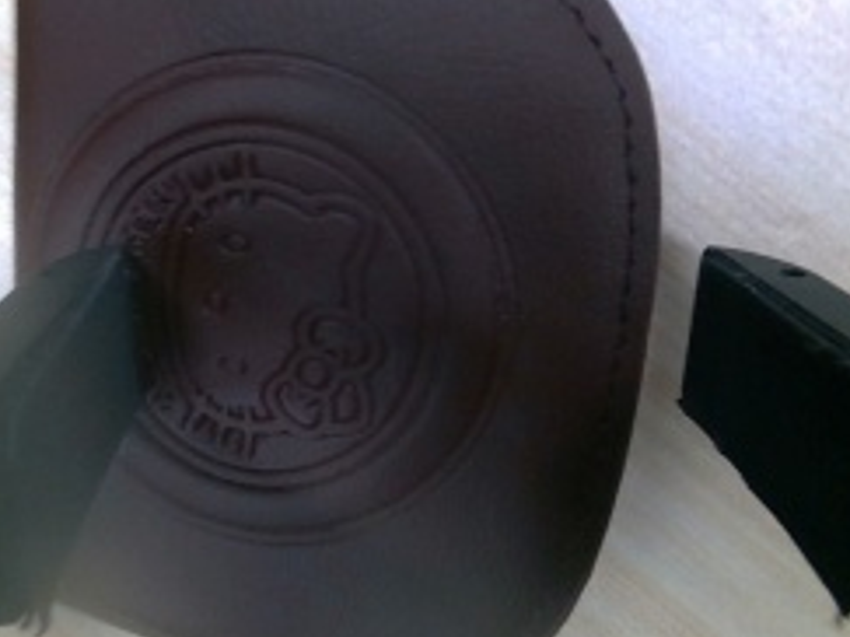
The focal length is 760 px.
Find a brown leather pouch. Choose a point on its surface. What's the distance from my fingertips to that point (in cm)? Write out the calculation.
Where the fingertips would meet: pixel (402, 285), depth ≈ 11.2 cm
Brown leather pouch: pixel (334, 110), depth ≈ 9.0 cm
Forward = object depth - fingertip depth = 9.0 - 11.2 = -2.2 cm
Right of the fingertips ≈ -1.0 cm
Down from the fingertips ≈ -2.2 cm
Straight-line distance = √(forward² + right² + down²) = √((-2.2)² + (-1.0)² + (-2.2)²) = 3.3 cm
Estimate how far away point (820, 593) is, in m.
0.117
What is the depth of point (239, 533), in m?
0.104
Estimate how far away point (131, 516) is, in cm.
10.8
